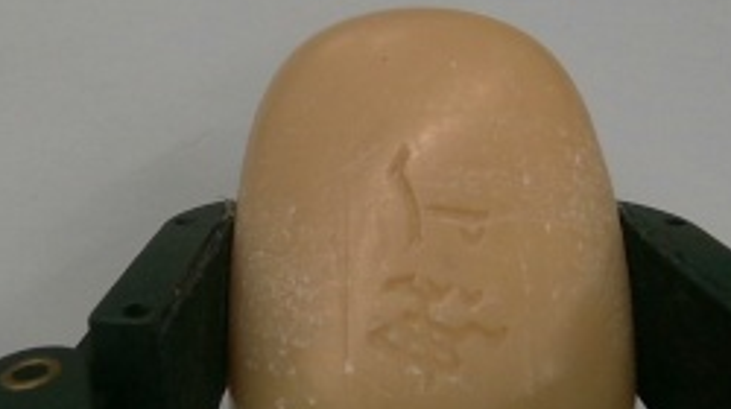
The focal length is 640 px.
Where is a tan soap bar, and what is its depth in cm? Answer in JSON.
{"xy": [434, 337], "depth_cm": 7.3}
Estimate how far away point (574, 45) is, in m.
0.216
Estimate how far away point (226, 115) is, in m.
0.200
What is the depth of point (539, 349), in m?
0.073
